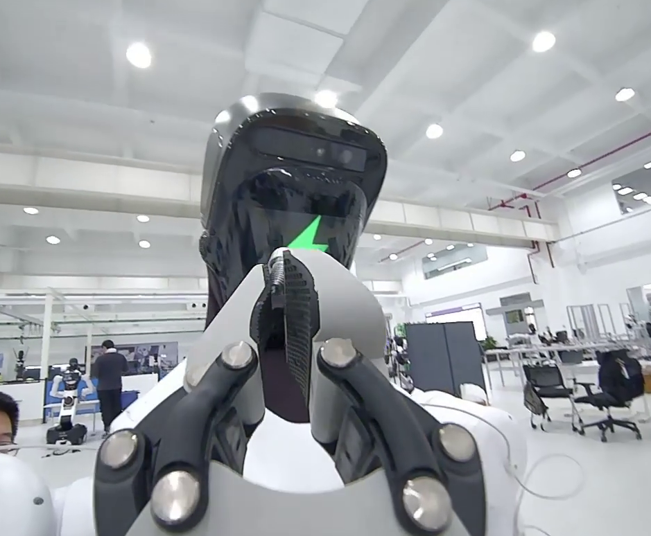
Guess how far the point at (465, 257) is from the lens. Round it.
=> roughly 6.6 m
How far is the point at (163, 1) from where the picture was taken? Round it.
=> roughly 2.8 m
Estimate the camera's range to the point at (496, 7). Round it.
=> roughly 3.2 m
